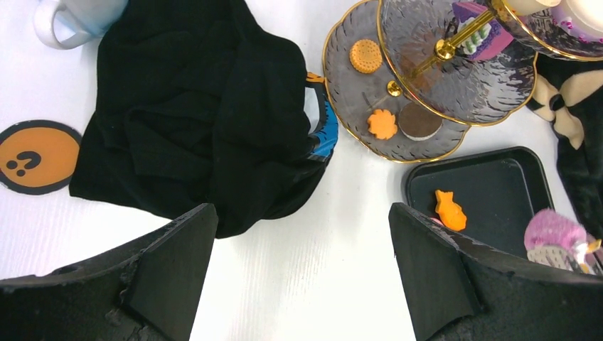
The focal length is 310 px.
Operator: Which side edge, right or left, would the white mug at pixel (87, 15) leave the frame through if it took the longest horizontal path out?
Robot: Right.
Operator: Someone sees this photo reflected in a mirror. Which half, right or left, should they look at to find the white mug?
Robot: Right.
